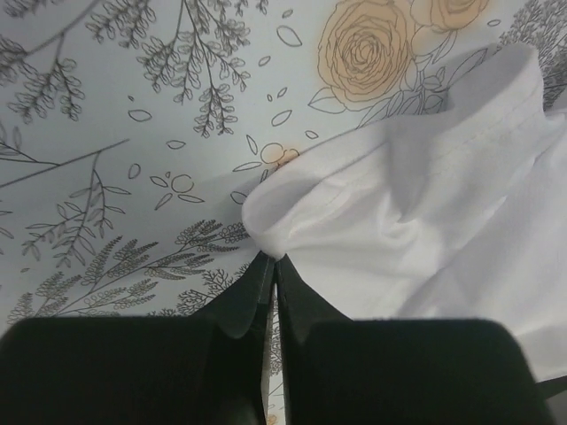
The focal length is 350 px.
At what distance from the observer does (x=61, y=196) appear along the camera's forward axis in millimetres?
122

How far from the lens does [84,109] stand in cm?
10.9

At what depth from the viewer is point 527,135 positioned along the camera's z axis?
0.168 m

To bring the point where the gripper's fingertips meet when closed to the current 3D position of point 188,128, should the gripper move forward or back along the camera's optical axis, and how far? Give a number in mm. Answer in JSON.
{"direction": "back", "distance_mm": 27}

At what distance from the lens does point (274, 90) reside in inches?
4.89

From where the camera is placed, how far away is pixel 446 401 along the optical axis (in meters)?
0.028

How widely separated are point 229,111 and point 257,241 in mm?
56

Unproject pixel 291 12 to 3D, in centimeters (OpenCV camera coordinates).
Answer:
(0.5, -6.6, 11.3)

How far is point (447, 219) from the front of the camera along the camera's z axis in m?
0.189

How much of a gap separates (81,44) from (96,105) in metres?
0.018

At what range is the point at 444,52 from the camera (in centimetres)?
13.6

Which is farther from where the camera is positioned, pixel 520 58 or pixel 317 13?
pixel 520 58

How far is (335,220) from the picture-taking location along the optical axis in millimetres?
166

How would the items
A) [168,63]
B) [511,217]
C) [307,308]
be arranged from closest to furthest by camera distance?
[307,308], [168,63], [511,217]

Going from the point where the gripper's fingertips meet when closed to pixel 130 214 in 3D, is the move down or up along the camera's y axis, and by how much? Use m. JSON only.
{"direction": "up", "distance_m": 0.018}

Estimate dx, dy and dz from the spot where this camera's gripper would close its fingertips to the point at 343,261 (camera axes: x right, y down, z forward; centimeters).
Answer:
(3.6, 0.6, 3.3)

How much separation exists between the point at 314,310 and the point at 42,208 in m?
0.103

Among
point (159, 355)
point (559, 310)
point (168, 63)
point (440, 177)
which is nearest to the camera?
point (159, 355)

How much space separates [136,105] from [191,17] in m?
0.033

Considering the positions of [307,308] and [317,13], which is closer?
[307,308]

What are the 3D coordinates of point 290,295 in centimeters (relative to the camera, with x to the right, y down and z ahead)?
(0.4, 2.1, 9.3)

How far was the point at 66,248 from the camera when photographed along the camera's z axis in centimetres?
13.3

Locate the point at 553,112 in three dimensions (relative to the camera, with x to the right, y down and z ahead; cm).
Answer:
(13.6, -5.1, 16.9)

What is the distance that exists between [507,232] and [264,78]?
0.578ft

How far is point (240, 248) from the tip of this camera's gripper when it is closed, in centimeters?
1.8

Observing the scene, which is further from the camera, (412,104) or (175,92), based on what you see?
(412,104)
